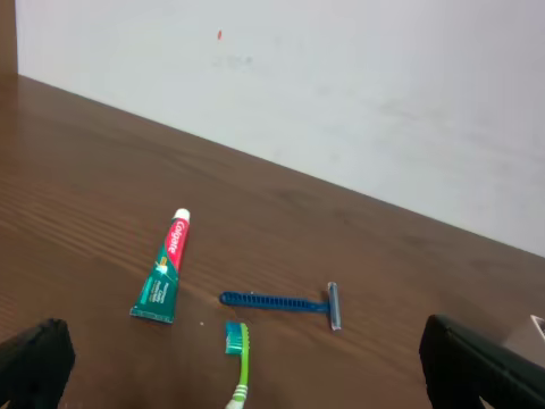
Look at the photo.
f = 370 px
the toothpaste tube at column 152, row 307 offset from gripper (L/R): Left by 68 millimetres
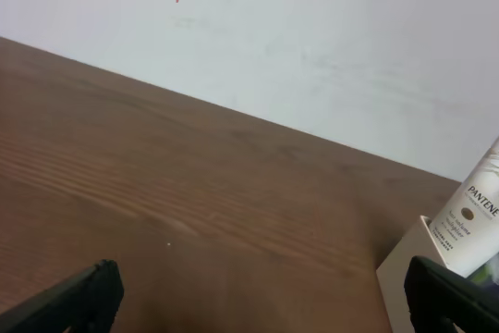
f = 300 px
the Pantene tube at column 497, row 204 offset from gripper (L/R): Right by 196 millimetres
